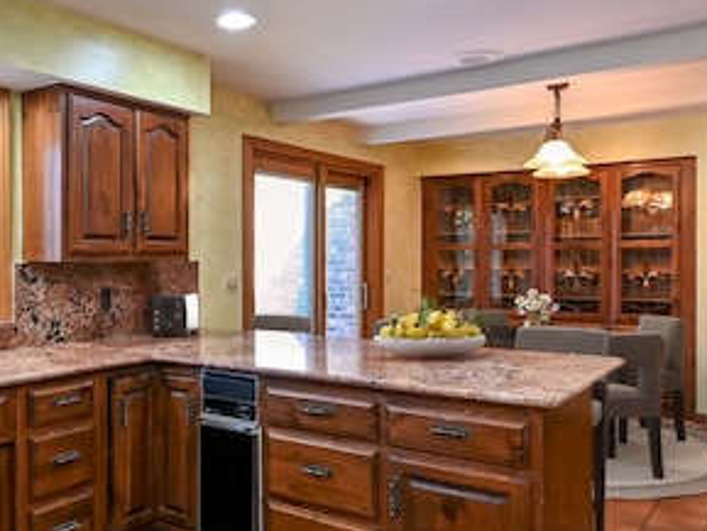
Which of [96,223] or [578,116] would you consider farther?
[578,116]

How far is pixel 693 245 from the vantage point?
18.9ft

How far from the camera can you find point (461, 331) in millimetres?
2959

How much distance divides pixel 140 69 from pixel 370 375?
6.38 feet

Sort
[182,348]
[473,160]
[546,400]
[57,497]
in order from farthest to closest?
1. [473,160]
2. [182,348]
3. [57,497]
4. [546,400]

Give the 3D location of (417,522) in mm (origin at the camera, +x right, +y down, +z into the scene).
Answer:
(189, 821, 2409)

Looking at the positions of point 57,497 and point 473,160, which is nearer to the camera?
point 57,497

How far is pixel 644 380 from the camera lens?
173 inches

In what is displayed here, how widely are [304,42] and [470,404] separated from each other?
84.5 inches

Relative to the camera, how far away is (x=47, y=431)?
262 cm

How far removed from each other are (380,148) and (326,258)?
1166 millimetres

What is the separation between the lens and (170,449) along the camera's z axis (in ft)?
9.97

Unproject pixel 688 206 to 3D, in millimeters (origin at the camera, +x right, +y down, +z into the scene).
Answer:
(2395, -427, 5788)

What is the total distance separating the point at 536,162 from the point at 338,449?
2.79 m

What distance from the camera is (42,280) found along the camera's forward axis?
3361mm

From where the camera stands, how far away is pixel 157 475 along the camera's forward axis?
3.06 meters

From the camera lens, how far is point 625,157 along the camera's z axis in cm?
598

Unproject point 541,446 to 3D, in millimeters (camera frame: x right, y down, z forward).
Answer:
(526, 521, 2222)

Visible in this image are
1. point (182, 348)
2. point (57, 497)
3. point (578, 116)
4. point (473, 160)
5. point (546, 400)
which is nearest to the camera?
point (546, 400)

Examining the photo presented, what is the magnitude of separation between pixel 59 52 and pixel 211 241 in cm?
161

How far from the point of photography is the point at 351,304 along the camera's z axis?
19.5 feet

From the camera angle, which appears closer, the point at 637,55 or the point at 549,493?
the point at 549,493

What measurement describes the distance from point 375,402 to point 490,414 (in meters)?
0.39
